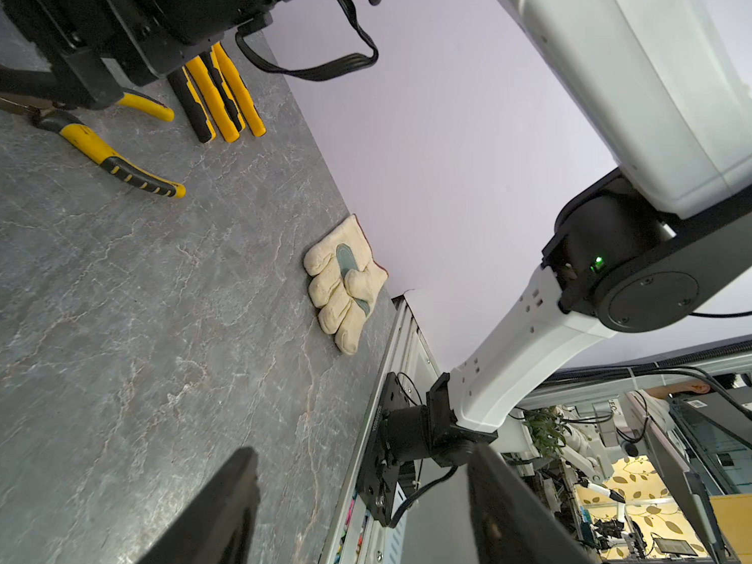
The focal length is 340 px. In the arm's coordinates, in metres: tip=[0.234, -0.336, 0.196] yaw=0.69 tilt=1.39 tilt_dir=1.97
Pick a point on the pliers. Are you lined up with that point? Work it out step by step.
Pliers: pixel (48, 118)
Where the gripper would land if lowered straight down: (51, 530)
Offset right in the image: about -0.117 m
Offset up in the image: about 0.191 m
Image right, in the arm's axes = (cos(yaw), sin(yaw)) = (cos(0.69), sin(0.69)) = (0.771, 0.637)
Image up, in the arm's axes = (-sin(yaw), cos(yaw)) = (-0.637, 0.771)
Move = offset right * image right + offset up * image up = -0.117 * (0.771, 0.637) + 0.191 * (-0.637, 0.771) = (-0.212, 0.073) m
Goal = tip + move = (0.234, -0.336) + (-0.212, 0.073) = (0.022, -0.263) m
Length of the move = sqrt((-0.212)^2 + 0.073^2) = 0.224 m
Lined up (within 0.02 m)? 0.224 >= 0.02, so no
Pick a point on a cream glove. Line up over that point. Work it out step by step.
Cream glove: pixel (344, 271)
Where the gripper would land if lowered straight down: (51, 530)
Offset right in the image: about 0.213 m
Offset up in the image: about 0.326 m
Image right, in the arm's axes = (cos(yaw), sin(yaw)) = (cos(0.69), sin(0.69)) = (0.771, 0.637)
Image up, in the arm's axes = (-sin(yaw), cos(yaw)) = (-0.637, 0.771)
Move = offset right * image right + offset up * image up = 0.213 * (0.771, 0.637) + 0.326 * (-0.637, 0.771) = (-0.043, 0.387) m
Goal = tip + move = (0.234, -0.336) + (-0.043, 0.387) = (0.191, 0.051) m
Length of the move = sqrt((-0.043)^2 + 0.387^2) = 0.389 m
Already lined up (within 0.02 m)? 0.389 >= 0.02, so no
